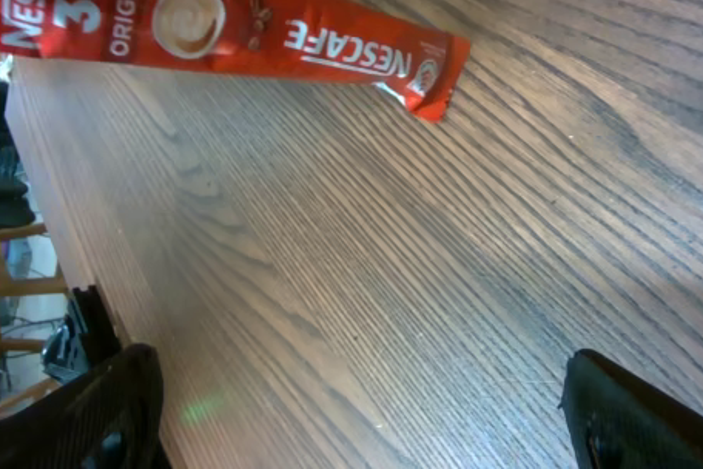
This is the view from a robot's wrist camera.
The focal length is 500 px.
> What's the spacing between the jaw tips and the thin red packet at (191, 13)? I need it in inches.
3.4 in.
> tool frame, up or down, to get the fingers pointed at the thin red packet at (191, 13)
Up.
